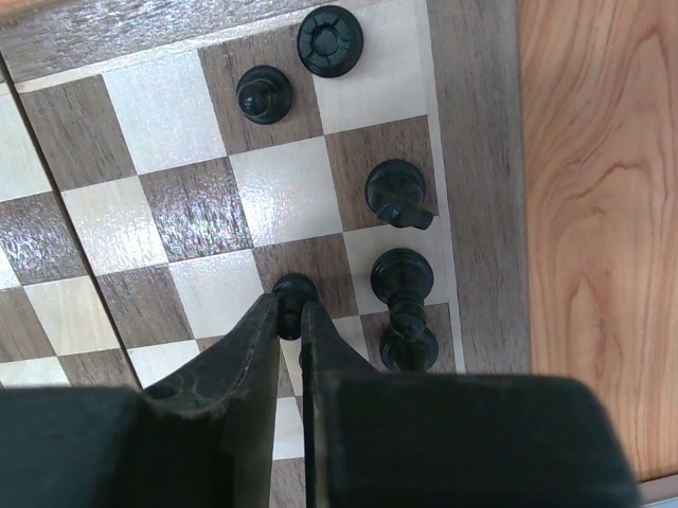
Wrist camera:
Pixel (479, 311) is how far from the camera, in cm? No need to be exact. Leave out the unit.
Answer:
15
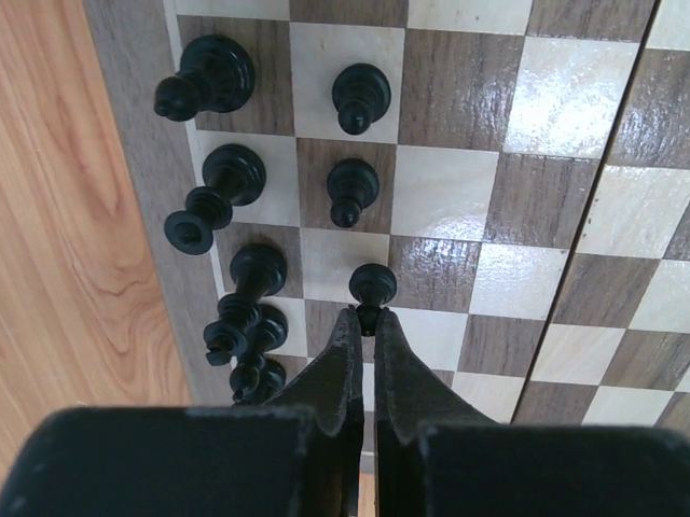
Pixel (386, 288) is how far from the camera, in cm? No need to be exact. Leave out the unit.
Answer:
16
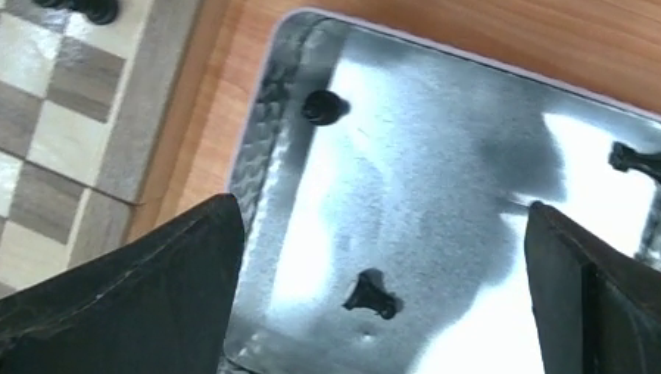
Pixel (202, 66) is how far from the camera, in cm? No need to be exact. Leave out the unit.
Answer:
29
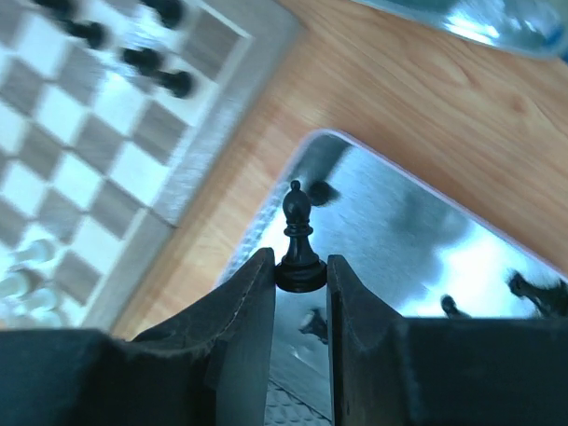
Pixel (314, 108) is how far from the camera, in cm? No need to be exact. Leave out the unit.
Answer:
25
